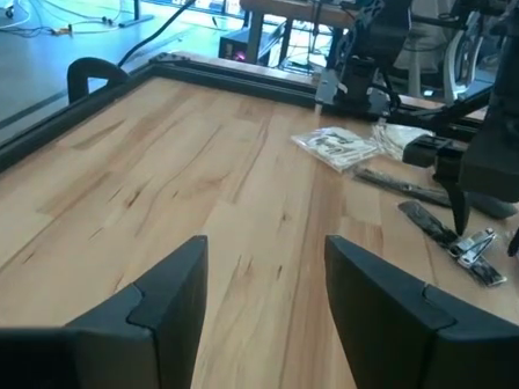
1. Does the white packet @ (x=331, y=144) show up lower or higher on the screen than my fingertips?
In the picture, the white packet @ (x=331, y=144) appears higher than the fingertips.
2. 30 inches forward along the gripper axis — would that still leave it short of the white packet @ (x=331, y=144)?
no
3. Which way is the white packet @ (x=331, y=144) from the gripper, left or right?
For the white packet @ (x=331, y=144), it's right.
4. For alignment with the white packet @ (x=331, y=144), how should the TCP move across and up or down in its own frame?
It's 4.6 inches right and 2.7 inches down in the gripper's frame.
